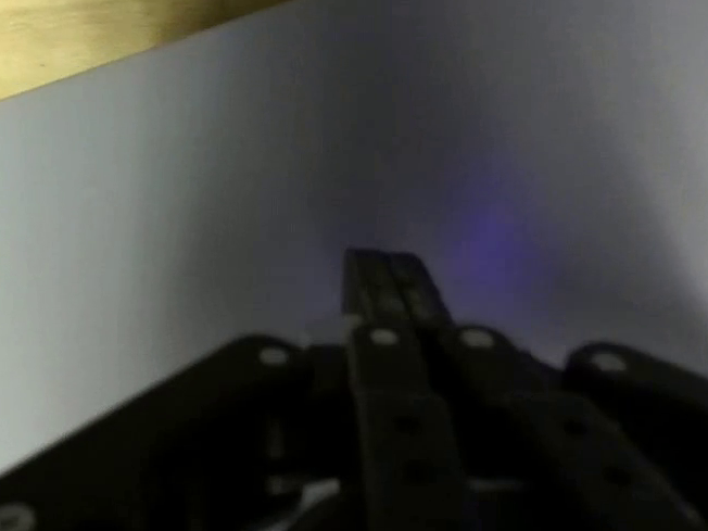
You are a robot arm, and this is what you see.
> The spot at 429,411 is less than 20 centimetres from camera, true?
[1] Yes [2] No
1
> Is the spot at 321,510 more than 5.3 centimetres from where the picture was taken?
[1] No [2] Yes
2
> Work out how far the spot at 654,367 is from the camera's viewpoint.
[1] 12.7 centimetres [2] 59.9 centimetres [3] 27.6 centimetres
1
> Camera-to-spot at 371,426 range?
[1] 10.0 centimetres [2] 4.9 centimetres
1
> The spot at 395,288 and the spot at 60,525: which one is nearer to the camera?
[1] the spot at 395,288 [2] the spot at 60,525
2
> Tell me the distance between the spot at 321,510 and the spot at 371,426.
1.2 centimetres
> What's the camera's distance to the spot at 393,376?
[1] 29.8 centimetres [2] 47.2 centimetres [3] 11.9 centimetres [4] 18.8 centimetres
3
